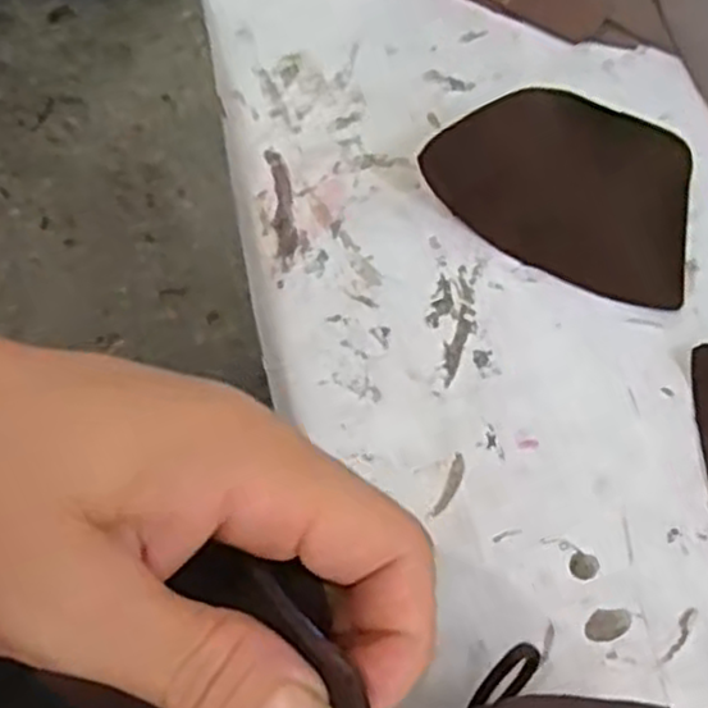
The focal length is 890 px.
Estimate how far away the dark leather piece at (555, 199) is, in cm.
33.3
